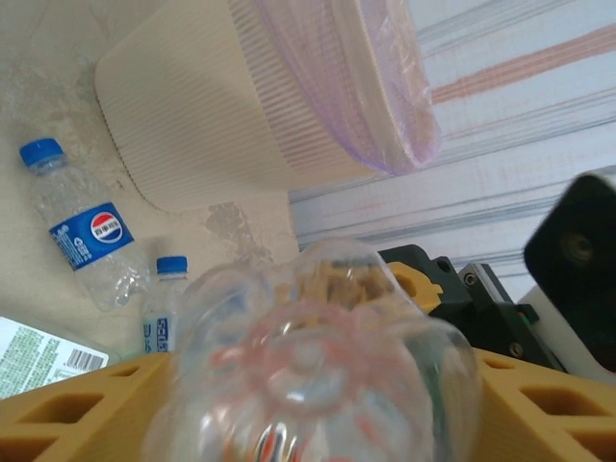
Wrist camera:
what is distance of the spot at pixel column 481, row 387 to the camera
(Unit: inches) 2.9 inches
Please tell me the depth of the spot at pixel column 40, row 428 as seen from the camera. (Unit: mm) 59 millimetres
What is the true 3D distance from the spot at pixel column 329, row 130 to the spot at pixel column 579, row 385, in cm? 25.5 centimetres
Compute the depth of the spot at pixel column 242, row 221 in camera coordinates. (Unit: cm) 58.8 centimetres
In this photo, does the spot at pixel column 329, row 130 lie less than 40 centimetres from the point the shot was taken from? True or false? true
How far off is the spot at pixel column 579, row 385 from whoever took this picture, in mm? 69 millimetres
